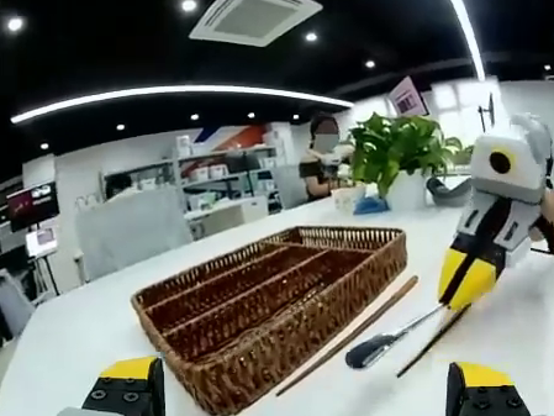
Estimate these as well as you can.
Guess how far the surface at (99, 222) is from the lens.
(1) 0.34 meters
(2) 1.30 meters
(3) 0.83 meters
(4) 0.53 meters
(3)
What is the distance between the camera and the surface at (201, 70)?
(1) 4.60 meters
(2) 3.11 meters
(2)
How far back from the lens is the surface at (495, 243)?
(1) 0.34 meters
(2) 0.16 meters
(2)
